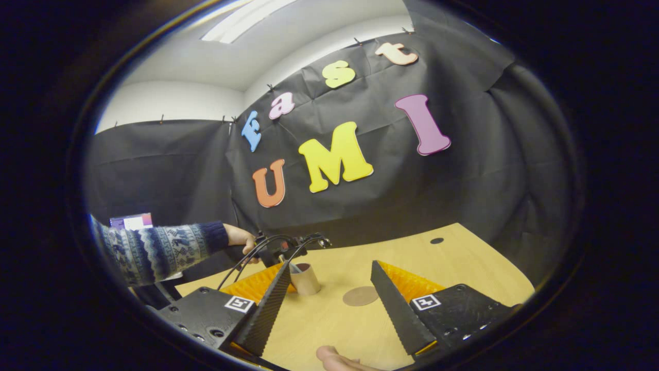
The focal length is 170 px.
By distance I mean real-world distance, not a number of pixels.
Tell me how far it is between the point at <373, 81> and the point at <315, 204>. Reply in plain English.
0.818m or so.
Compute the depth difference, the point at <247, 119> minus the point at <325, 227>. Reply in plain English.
Just about 0.403m.
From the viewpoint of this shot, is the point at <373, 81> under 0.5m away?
no
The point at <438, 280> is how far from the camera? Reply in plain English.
I'd say 0.273m.
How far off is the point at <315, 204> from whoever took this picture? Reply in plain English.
Maybe 0.849m.
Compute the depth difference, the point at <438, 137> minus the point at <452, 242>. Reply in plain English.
By about 0.114m.
